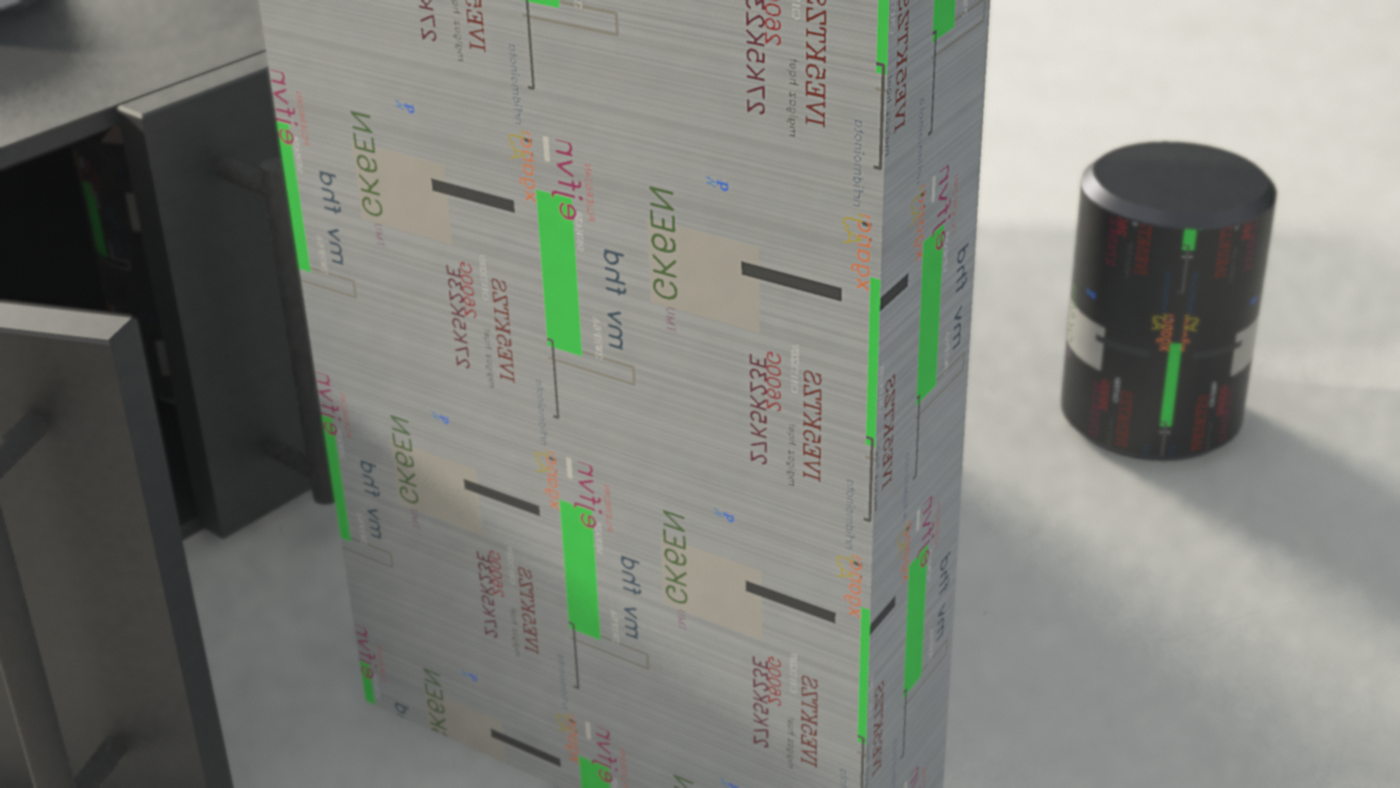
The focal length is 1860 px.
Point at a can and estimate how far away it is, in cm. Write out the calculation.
Position in the image: (1165, 297)
Edges: (1140, 458), (1185, 141)
Span in pixels = √((1185 − 1140)² + (458 − 141)²) = 320 px
True span ≈ 12.6 cm
Distance from the camera = focal length × true span / span in pixels = 1860 × 12.6 / 320 = 73.2 cm
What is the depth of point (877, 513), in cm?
46.8
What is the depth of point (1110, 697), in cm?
62.3
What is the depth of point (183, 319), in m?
0.66
